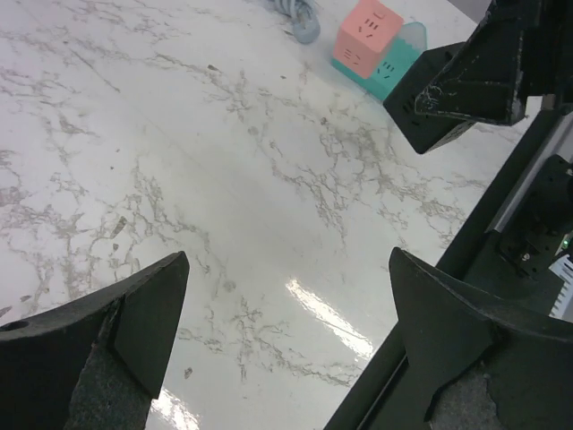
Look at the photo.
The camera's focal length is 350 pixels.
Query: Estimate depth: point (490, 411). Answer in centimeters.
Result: About 7.3cm.
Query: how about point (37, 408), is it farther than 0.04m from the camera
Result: yes
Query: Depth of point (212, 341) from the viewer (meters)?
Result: About 0.356m.
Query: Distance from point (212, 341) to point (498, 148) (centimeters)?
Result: It comes to 47.1cm.
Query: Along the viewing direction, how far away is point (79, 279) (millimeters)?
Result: 351mm from the camera.
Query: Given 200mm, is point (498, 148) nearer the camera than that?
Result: no
